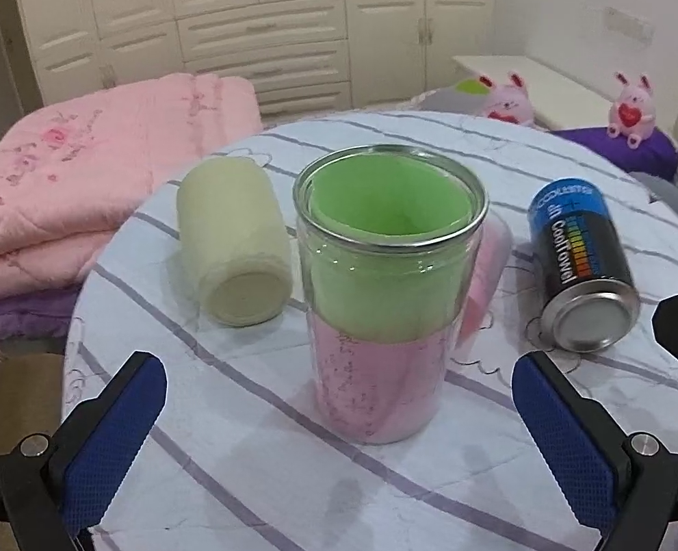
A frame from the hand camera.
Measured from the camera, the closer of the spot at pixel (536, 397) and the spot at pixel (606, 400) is the spot at pixel (536, 397).
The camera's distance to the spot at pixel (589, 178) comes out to 14.7 inches.
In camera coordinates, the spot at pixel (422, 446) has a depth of 8.0 inches.
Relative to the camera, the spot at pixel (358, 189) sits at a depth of 6.5 inches.
